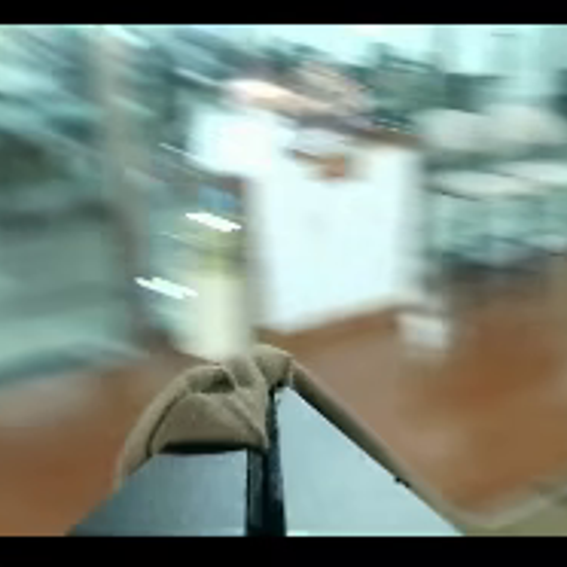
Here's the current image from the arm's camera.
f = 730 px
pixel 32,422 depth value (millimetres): 1348
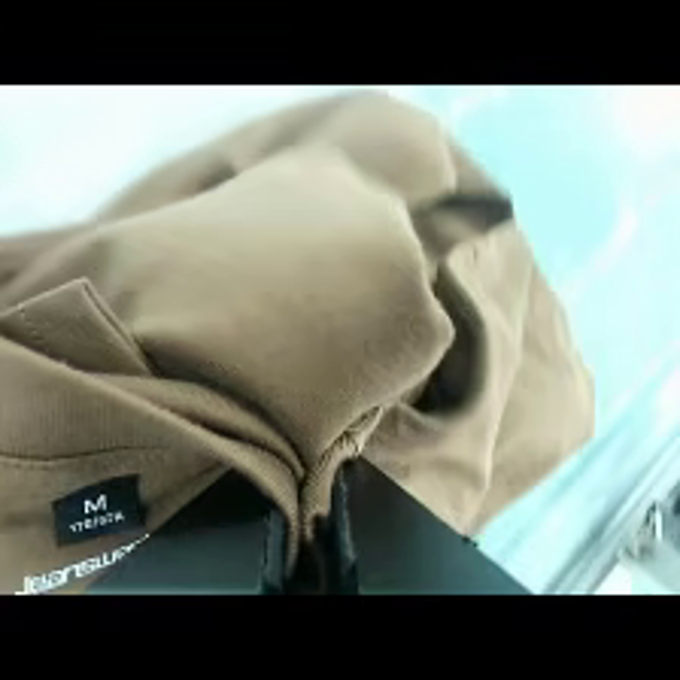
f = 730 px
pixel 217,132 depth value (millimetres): 240
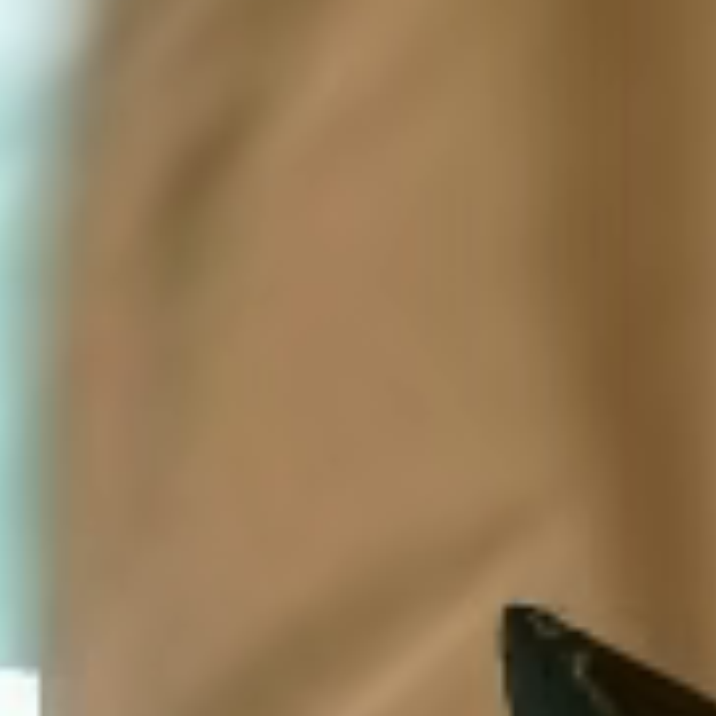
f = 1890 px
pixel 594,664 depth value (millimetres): 109
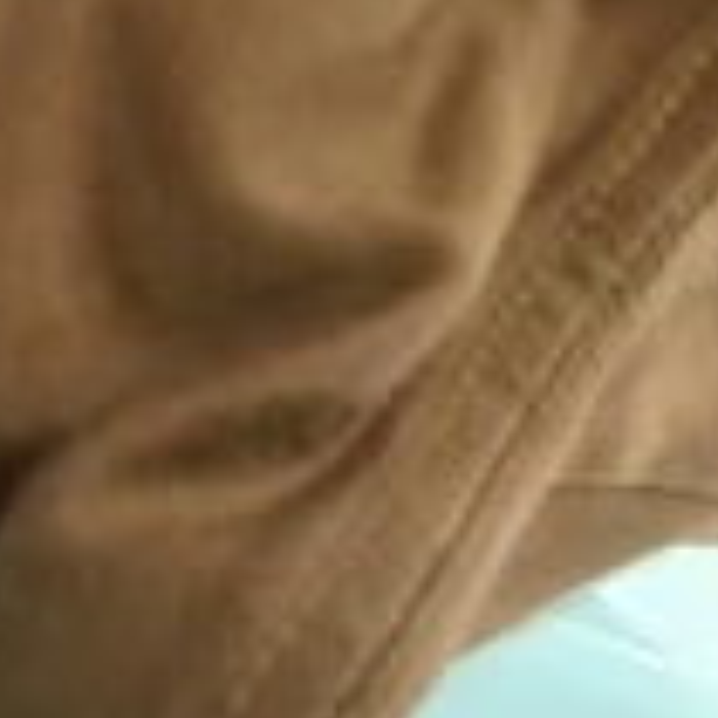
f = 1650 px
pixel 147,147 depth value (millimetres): 135
